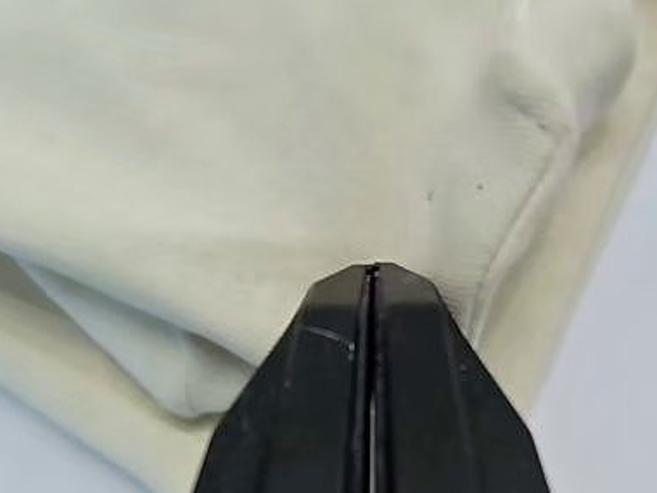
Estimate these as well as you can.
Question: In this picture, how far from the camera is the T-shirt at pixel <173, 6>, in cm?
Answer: approximately 11.8 cm

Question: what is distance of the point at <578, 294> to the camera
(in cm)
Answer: approximately 9.0 cm

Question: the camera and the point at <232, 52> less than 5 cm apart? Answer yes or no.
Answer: no

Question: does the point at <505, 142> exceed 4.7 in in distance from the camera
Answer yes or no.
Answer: no

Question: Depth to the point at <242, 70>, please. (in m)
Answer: approximately 0.113 m

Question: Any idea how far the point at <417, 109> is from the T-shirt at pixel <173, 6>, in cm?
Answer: approximately 5.9 cm

